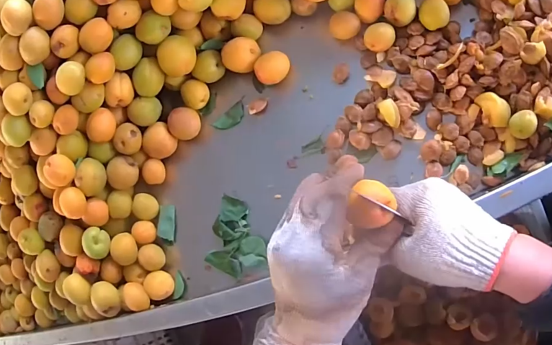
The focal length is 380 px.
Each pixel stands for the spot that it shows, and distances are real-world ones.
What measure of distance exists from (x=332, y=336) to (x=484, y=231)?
132 mm

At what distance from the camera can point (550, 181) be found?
309 millimetres

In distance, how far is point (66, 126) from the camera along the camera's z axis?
412 millimetres

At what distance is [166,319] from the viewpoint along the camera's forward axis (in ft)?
1.379

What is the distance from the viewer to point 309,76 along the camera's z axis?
45.1 cm

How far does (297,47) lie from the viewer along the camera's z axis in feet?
1.533

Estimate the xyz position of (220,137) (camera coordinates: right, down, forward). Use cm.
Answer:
(-7.2, -4.4, 48.3)

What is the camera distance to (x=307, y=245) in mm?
247

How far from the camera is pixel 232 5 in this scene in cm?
42.9

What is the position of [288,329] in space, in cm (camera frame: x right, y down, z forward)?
(0.5, 11.4, 26.0)

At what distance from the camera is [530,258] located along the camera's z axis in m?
0.231

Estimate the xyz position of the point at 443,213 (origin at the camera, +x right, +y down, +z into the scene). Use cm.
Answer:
(11.8, 3.1, 25.2)

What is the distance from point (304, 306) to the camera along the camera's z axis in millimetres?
252
